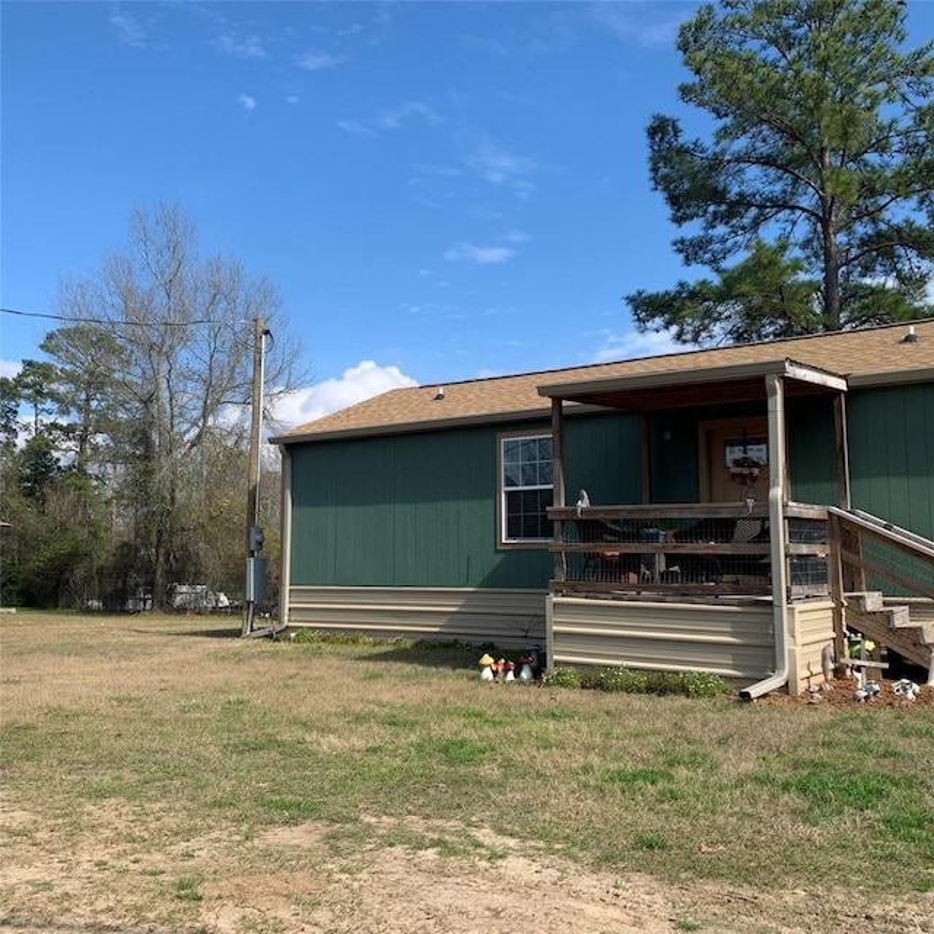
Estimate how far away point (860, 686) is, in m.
7.180
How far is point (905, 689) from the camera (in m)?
7.148
